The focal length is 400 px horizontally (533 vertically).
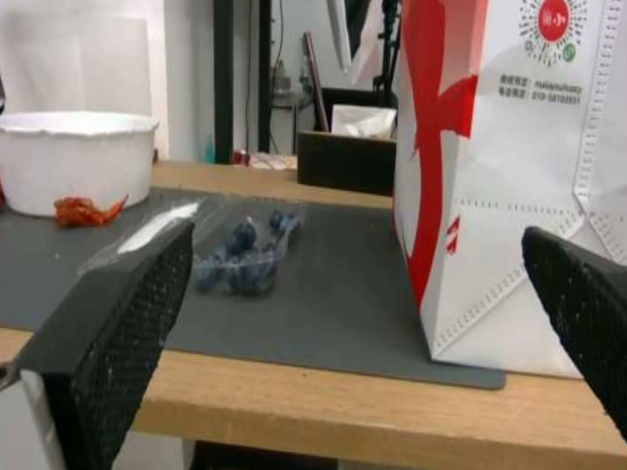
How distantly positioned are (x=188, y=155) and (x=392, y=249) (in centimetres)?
69.4

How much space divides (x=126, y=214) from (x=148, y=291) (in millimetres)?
528

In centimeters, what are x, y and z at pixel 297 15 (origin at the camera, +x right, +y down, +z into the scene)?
(-10.7, -111.7, 267.5)

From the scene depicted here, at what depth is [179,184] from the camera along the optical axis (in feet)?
2.410

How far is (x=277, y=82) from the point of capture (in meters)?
1.991

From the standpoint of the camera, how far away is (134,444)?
3.809 ft

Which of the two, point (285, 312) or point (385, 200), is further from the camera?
point (385, 200)

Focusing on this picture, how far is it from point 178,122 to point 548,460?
92.9 cm

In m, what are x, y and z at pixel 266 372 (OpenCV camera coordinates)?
(-0.034, 0.074, 0.291)

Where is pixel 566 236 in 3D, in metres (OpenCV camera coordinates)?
(0.178, 0.001, 0.275)

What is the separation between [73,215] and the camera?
0.512 m

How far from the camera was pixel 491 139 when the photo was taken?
0.867 ft

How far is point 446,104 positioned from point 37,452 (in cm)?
27.9

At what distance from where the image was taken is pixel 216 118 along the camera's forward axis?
1036 mm

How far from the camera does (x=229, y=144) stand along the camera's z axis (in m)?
1.064

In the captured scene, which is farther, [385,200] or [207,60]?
[207,60]

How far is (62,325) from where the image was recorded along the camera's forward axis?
3.01 inches

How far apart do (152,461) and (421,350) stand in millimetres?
1097

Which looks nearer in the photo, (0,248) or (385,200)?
(0,248)

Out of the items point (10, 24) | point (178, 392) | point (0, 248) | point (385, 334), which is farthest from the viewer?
point (10, 24)

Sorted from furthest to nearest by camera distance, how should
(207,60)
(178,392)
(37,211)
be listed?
(207,60) → (37,211) → (178,392)

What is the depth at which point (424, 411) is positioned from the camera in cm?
25.9

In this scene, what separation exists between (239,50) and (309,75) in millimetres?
1511
